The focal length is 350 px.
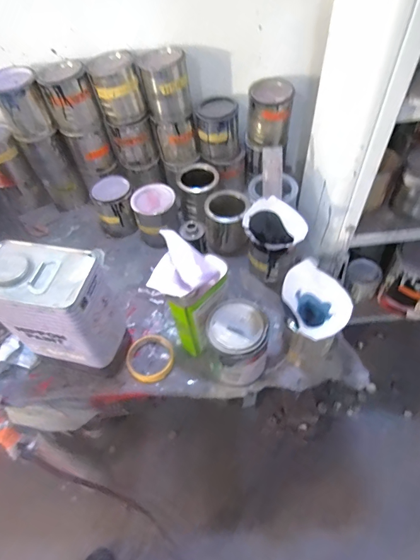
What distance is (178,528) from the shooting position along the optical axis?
3.801ft

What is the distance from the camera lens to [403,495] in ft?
4.18

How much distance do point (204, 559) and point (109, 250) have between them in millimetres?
1015

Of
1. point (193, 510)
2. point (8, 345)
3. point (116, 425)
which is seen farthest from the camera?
point (116, 425)

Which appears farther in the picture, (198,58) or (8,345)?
(198,58)

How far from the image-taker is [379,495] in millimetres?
1252

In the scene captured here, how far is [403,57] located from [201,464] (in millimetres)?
1269

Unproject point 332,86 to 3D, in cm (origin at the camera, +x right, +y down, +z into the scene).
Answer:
(22.1, -34.8, 63.3)

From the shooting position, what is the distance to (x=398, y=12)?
0.44 meters

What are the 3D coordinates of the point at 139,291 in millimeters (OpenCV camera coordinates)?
(-159, 26, 789)

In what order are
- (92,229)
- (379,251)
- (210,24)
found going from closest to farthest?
(210,24)
(92,229)
(379,251)

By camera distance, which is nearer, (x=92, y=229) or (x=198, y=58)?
(x=198, y=58)

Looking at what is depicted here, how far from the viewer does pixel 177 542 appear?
1.14 metres

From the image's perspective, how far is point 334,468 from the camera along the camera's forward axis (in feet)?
4.15

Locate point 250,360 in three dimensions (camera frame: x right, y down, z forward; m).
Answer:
(0.065, 0.128, 0.561)

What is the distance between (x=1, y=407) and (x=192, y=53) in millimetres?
829

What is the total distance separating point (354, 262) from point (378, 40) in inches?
24.46

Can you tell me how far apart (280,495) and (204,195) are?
1062 millimetres

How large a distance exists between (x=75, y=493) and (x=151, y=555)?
12.97 inches

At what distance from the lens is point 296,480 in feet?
4.09

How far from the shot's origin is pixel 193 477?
4.055ft

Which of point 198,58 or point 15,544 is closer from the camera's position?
point 198,58

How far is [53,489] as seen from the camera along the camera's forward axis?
4.110 ft
